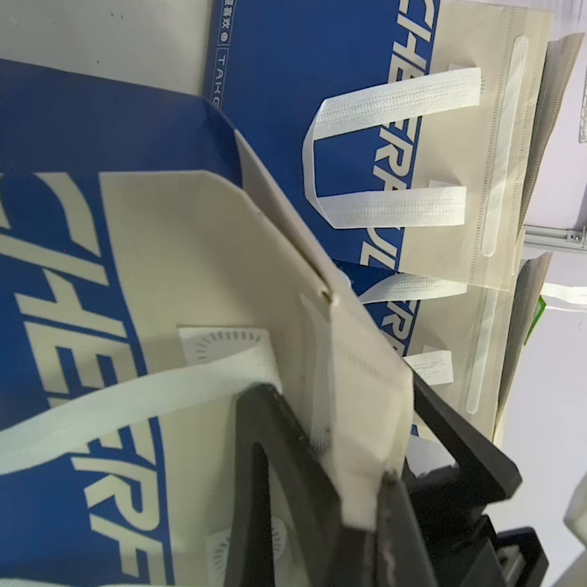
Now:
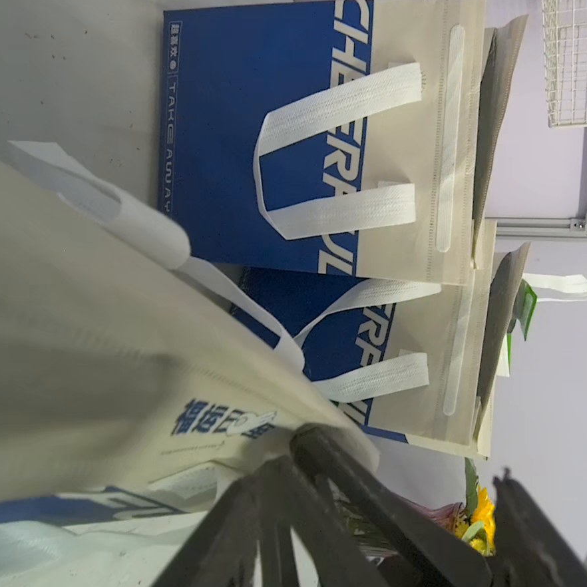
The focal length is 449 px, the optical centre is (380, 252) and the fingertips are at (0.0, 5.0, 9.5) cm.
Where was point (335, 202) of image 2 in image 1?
[388, 197]
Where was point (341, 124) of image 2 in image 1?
[397, 120]
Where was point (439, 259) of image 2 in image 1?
[483, 263]
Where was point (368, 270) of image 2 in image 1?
[410, 266]
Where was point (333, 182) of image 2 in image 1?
[383, 176]
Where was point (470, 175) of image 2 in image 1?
[519, 184]
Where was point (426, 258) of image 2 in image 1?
[470, 261]
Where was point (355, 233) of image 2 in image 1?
[401, 230]
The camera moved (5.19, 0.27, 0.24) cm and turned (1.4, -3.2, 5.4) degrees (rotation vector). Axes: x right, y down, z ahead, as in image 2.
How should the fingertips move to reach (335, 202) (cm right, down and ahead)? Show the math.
In image 1: (388, 197)
Lens distortion: small
Without the rotation = (388, 197) rotated by (-1.4, 3.2, -5.4) degrees = (408, 206)
Disparity in x = 408 - 335 = 73 px
Pixels from centre = 408 - 380 = 28 px
Depth = (focal length * move right - pixels from centre * move ahead) / disparity = (449 * 5.19 - 28 * 0.24) / 73 = (2330.31 - 6.72) / 73 = 2323.59 / 73 = 31.8 cm
Right of the camera ≈ -3.2 cm
Down from the camera ≈ -3.3 cm
From the fingertips = (right, down, depth) - fingertips = (-3.2, -3.3, 31.8) - (0.0, 5.0, 9.5) = (-3.2, -8.3, 22.3) cm
Between the fingers? no
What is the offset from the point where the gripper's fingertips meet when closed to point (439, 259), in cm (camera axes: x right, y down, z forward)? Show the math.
In image 1: (483, 263)
Lens distortion: small
Without the rotation = (483, 263) rotated by (-1.4, 3.2, -5.4) degrees = (511, 263)
Disparity in x = 511 - 439 = 72 px
Pixels from centre = 511 - 380 = 131 px
Depth = (focal length * move right - pixels from centre * move ahead) / disparity = (449 * 5.19 - 131 * 0.24) / 72 = (2330.31 - 31.44) / 72 = 2298.87 / 72 = 31.9 cm
Right of the camera = (x - centre x) * depth / focal length = (439 - 380) * 31.9 / 449 = 4.2 cm
Down from the camera = (y - centre y) * depth / focal length = (259 - 252) * 31.9 / 449 = 0.5 cm
From the fingertips = (right, down, depth) - fingertips = (4.2, 0.5, 31.9) - (0.0, 5.0, 9.5) = (4.2, -4.5, 22.4) cm
Between the fingers? no
